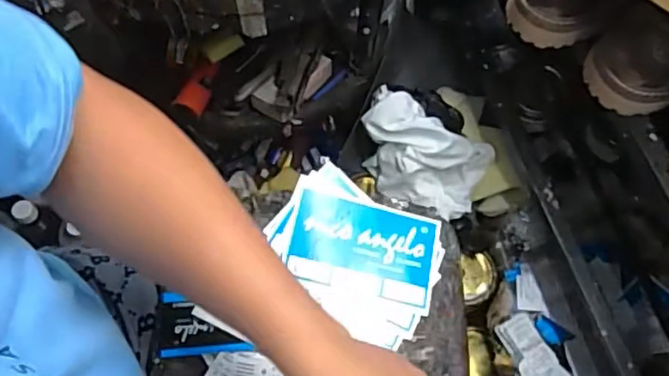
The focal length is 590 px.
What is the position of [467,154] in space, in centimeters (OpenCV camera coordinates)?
(19.4, -4.8, 86.3)

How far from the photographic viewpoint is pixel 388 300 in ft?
1.63

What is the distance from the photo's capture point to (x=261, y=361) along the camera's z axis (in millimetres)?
453

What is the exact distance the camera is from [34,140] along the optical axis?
295mm

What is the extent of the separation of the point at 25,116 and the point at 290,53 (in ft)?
1.76

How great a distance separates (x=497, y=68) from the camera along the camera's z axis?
0.96 metres

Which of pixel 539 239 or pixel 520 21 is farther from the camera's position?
pixel 539 239

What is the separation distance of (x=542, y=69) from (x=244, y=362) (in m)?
0.72

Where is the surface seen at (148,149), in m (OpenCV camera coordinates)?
(-0.110, -0.023, 0.349)

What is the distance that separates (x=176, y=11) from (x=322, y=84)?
0.926ft

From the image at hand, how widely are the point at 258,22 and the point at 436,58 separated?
20.75 inches

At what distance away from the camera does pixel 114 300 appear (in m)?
0.47

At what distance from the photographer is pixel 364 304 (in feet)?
1.61

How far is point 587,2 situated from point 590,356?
494 mm

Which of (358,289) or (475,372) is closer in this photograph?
(358,289)

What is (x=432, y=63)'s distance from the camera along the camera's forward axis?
1061mm

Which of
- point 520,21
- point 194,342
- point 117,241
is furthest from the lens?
point 520,21

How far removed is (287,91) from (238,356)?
40.9 centimetres

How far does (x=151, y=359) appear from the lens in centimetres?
44.7

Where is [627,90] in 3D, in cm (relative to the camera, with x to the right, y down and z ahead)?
(27.3, -9.1, 54.9)

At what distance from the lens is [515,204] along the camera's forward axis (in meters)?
0.88

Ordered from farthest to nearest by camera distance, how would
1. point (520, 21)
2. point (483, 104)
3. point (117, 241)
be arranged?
point (483, 104) → point (520, 21) → point (117, 241)

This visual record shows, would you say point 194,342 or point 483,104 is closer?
point 194,342
